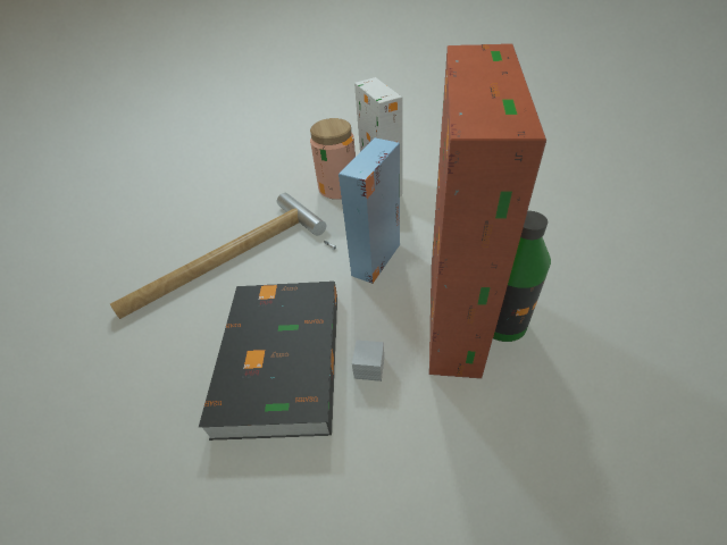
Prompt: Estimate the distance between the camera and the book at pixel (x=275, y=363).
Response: Around 470 mm.

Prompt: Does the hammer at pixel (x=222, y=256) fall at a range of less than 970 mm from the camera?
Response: yes

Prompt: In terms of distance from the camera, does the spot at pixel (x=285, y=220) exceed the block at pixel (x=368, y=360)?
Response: yes

